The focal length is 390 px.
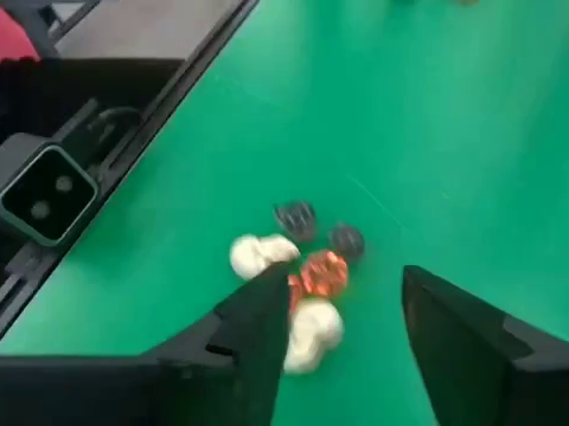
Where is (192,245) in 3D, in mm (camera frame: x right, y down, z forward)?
(-51, 18, 220)

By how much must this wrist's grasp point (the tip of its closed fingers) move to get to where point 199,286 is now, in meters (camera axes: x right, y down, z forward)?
(-0.063, 0.020, 0.098)

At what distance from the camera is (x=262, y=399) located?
0.247ft

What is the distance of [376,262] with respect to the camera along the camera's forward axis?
200 mm

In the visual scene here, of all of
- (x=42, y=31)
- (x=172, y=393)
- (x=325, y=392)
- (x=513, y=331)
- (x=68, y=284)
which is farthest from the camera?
(x=42, y=31)

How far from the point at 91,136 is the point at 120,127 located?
0.029 metres

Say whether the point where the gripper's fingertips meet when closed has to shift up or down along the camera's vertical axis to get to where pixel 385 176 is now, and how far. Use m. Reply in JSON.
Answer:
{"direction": "up", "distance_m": 0.041}

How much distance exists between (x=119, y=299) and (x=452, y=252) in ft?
0.579

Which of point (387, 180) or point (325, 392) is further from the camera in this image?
point (387, 180)

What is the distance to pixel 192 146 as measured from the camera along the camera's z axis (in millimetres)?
261

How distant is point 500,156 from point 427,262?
89 millimetres

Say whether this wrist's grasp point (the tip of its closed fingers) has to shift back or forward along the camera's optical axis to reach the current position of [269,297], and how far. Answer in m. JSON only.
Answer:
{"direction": "back", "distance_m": 0.025}

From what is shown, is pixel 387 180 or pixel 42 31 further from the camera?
pixel 42 31

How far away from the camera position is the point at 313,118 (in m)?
0.262

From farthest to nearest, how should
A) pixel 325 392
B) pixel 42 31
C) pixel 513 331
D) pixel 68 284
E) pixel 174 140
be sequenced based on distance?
1. pixel 42 31
2. pixel 174 140
3. pixel 68 284
4. pixel 325 392
5. pixel 513 331

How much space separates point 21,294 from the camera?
0.713 ft

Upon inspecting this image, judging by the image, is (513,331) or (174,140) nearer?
(513,331)

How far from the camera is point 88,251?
0.745 feet

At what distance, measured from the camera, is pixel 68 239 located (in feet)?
0.757

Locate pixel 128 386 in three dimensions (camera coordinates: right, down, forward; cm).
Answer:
(-1.4, 1.6, 3.6)

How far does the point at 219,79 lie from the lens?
0.295 metres

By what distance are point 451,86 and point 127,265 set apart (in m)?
0.239

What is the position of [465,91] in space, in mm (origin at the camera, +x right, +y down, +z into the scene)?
(126, -84, 259)

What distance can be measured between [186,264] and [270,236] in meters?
0.048

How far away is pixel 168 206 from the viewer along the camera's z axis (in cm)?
23.7

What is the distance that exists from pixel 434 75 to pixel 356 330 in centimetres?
19.5

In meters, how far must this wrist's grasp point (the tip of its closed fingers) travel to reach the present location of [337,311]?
0.087
